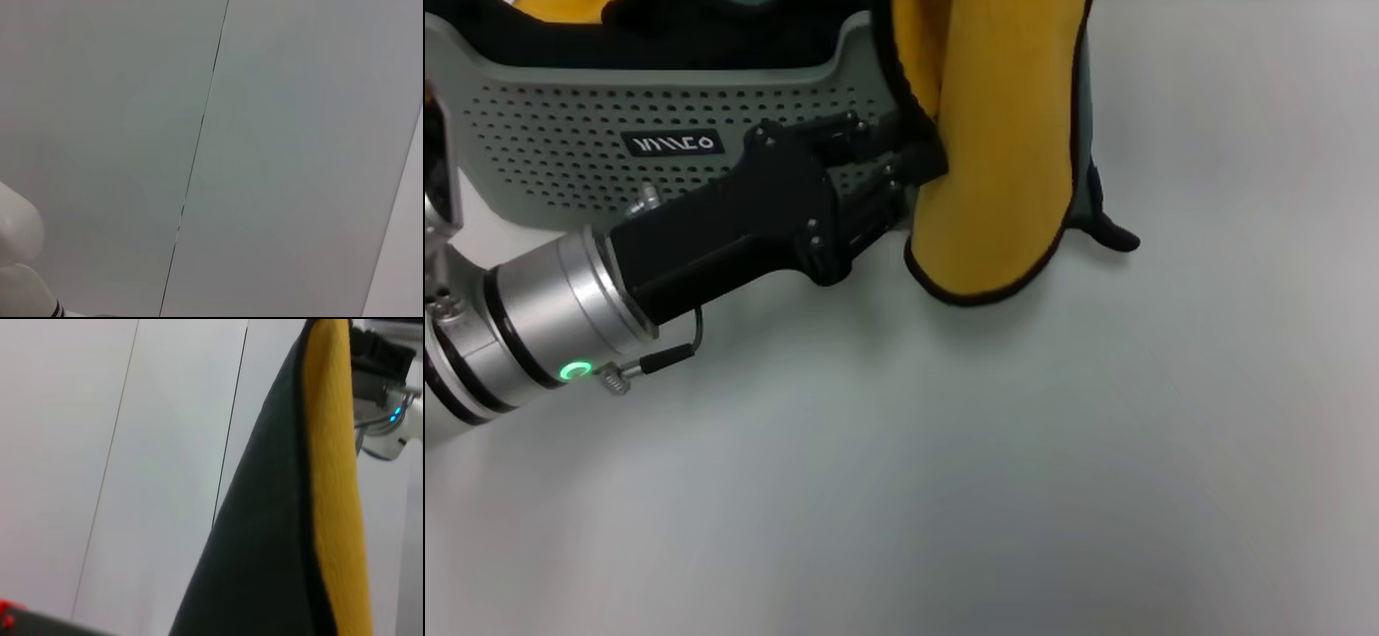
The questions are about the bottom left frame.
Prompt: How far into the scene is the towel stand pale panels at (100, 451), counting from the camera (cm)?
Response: 54 cm.

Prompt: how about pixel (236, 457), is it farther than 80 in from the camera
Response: No.

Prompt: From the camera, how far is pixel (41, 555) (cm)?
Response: 48 cm.

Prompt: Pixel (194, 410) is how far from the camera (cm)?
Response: 76 cm.

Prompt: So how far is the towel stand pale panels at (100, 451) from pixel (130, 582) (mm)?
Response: 223 mm.

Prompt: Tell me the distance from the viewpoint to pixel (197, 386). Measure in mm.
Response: 759 mm.

